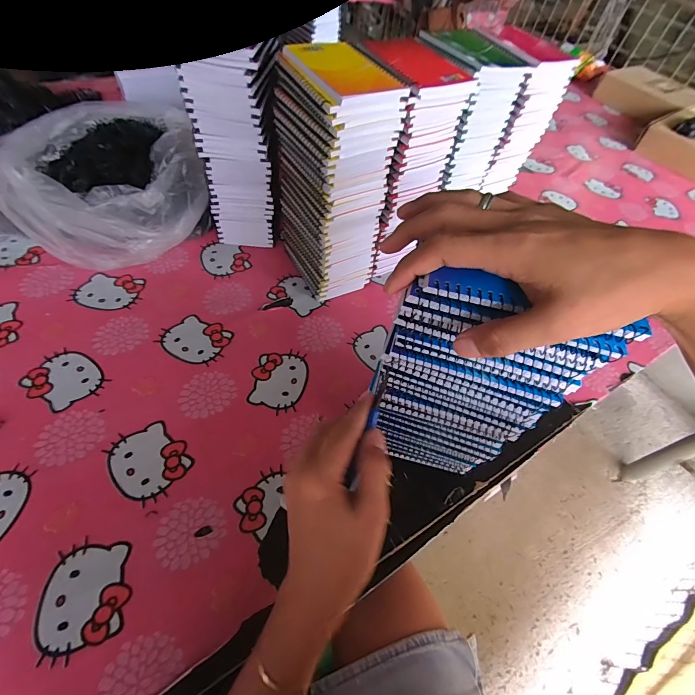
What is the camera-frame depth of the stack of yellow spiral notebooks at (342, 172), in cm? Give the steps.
Edges: (337, 43), (337, 297)
Real span parallel to the image plane: about 34.7 cm
Span in the image = 297 - 43 = 254 px
Focal length: about 370 px
Distance = focal length * real span / span in the image = 370 * 34.7 / 254 = 50.5 cm
